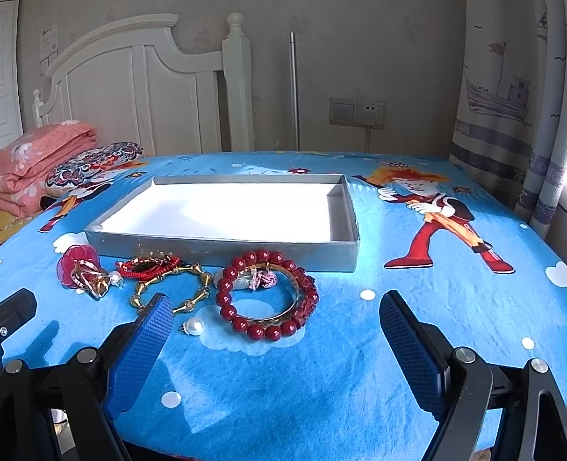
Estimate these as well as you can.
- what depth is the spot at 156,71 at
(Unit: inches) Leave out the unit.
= 36.0
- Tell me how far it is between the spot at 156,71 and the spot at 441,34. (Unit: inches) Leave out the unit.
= 40.2
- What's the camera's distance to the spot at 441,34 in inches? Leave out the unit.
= 25.0
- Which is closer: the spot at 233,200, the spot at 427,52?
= spot at 233,200
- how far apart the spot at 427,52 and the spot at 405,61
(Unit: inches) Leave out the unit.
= 3.1
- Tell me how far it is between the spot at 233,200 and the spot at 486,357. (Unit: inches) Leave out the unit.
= 13.5
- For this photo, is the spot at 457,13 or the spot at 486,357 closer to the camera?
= spot at 486,357
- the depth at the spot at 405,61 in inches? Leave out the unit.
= 28.3
